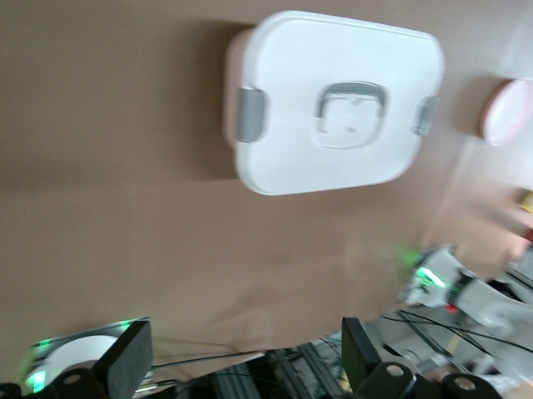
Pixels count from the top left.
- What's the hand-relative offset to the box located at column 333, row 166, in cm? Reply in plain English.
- Head 10.8 centimetres right, 8.9 centimetres up and 34.0 centimetres forward.
